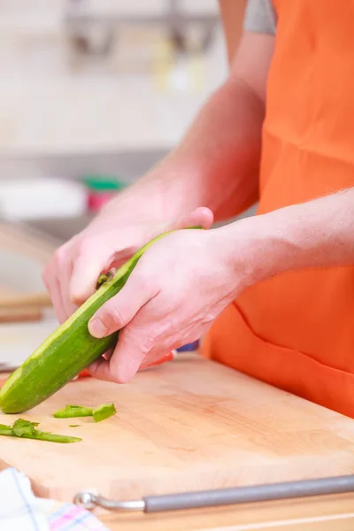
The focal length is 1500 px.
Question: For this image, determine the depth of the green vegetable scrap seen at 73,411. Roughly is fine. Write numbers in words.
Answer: One hundred forty-nine centimetres

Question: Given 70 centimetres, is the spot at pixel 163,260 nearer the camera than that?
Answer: No

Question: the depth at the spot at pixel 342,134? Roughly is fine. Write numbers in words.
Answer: One hundred fifty-five centimetres

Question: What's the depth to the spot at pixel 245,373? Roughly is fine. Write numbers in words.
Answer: One hundred sixty-eight centimetres

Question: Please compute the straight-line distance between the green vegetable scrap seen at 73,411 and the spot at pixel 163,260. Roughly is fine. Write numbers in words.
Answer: Twenty centimetres

